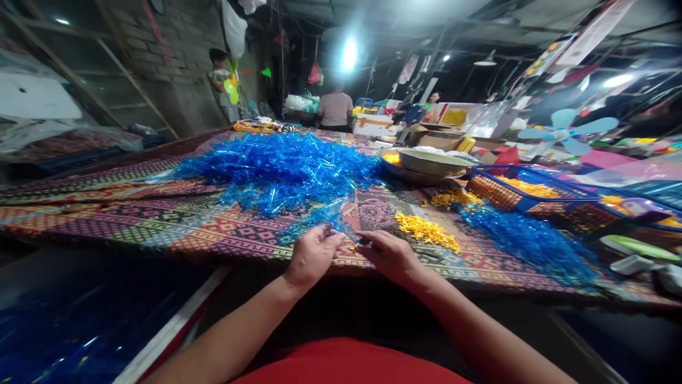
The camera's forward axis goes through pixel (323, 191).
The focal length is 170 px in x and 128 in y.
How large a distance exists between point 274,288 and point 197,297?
269 millimetres

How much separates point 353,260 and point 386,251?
0.11 metres

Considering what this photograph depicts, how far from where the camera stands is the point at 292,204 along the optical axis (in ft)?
1.57

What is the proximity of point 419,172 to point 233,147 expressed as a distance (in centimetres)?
65.8

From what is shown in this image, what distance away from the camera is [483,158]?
0.90m

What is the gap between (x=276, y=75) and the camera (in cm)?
523.3

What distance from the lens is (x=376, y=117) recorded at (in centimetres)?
233.1

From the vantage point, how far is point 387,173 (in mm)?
705

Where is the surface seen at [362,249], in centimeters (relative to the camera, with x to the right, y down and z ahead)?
(6.8, 13.4, 29.1)

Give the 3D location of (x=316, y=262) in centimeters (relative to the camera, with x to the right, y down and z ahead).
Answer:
(-0.9, 13.0, 23.2)

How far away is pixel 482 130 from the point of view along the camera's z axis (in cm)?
120.3

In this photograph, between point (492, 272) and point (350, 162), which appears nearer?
point (492, 272)

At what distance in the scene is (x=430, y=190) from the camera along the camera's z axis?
66.9 cm

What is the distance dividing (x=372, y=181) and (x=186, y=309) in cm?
67.7

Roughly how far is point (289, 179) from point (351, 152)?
342mm

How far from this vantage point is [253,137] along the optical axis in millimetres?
601

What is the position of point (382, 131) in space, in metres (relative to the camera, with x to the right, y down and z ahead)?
(0.822, -1.123, 2.361)

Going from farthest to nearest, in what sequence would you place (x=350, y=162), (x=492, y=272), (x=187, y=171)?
(x=350, y=162) > (x=187, y=171) > (x=492, y=272)

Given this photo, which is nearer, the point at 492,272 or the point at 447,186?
the point at 492,272

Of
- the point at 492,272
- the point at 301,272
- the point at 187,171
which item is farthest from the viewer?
the point at 187,171

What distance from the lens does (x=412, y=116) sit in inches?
40.83

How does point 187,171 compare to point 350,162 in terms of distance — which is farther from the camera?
point 350,162

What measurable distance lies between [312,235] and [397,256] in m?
0.13
